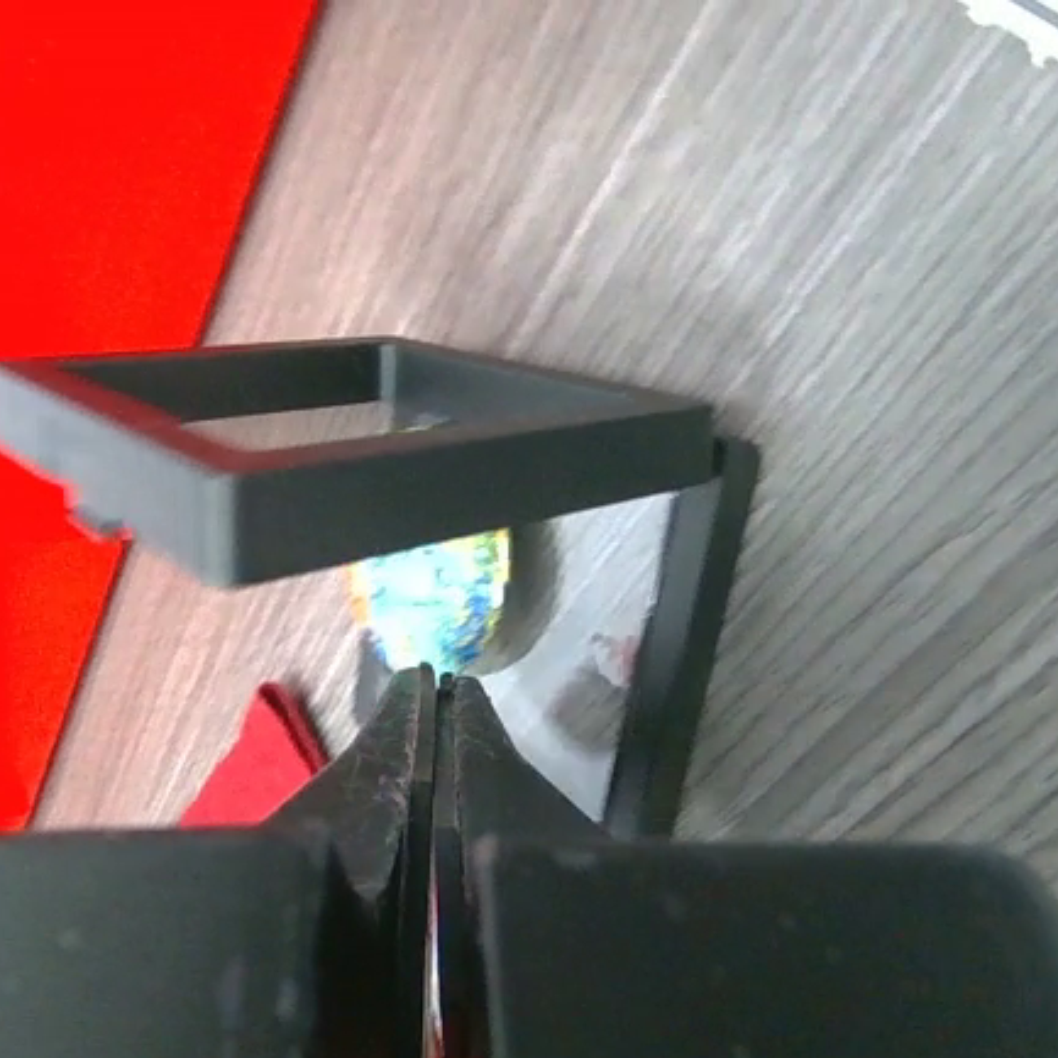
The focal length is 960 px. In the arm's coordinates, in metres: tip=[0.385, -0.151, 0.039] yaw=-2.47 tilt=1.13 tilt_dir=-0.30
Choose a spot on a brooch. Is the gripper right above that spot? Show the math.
Brooch: at (438, 599)
Spot straight below the gripper: (533, 689)
Offset right in the picture ≈ -0.007 m
Offset up in the picture ≈ 0.015 m
Picture right, in the arm's axes = (cos(yaw), sin(yaw)) = (cos(-2.47), sin(-2.47)) = (-0.783, -0.622)
Picture up, in the arm's axes = (-sin(yaw), cos(yaw)) = (0.622, -0.783)
Move = offset right · picture right + offset up · picture up = -0.007 · (-0.783, -0.622) + 0.015 · (0.622, -0.783) = (0.015, -0.007) m
Goal = tip + move = (0.385, -0.151) + (0.015, -0.007) = (0.400, -0.158) m
Distance to move = √(0.015² + (-0.007)²) = 0.017 m
Lined up (within 0.02 m)? 0.017 < 0.02, so yes
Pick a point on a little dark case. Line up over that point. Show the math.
Little dark case: at (333, 453)
Spot straight below the gripper: (533, 689)
Offset right in the picture ≈ 0.041 m, after correcting for the viewing angle (in raw pixels, the point is left of the landing spot)
Offset up in the picture ≈ 0.032 m
Picture right, in the arm's axes = (cos(yaw), sin(yaw)) = (cos(-2.47), sin(-2.47)) = (-0.783, -0.622)
Picture up, in the arm's axes = (-sin(yaw), cos(yaw)) = (0.622, -0.783)
Move = offset right · picture right + offset up · picture up = 0.041 · (-0.783, -0.622) + 0.032 · (0.622, -0.783) = (-0.012, -0.051) m
Goal = tip + move = (0.385, -0.151) + (-0.012, -0.051) = (0.373, -0.202) m
Distance to move = √((-0.012)² + (-0.051)²) = 0.052 m
Lined up already (within 0.02 m)? 0.052 ≥ 0.02, so no
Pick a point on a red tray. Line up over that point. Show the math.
Red tray: at (76, 184)
Spot straight below the gripper: (533, 689)
Offset right in the picture ≈ -0.073 m
Offset up in the picture ≈ 0.093 m
Picture right, in the arm's axes = (cos(yaw), sin(yaw)) = (cos(-2.47), sin(-2.47)) = (-0.783, -0.622)
Picture up, in the arm's axes = (-sin(yaw), cos(yaw)) = (0.622, -0.783)
Move = offset right · picture right + offset up · picture up = -0.073 · (-0.783, -0.622) + 0.093 · (0.622, -0.783) = (0.115, -0.027) m
Goal = tip + move = (0.385, -0.151) + (0.115, -0.027) = (0.500, -0.178) m
Distance to move = √(0.115² + (-0.027)²) = 0.118 m
Lined up already (within 0.02 m)? 0.118 ≥ 0.02, so no
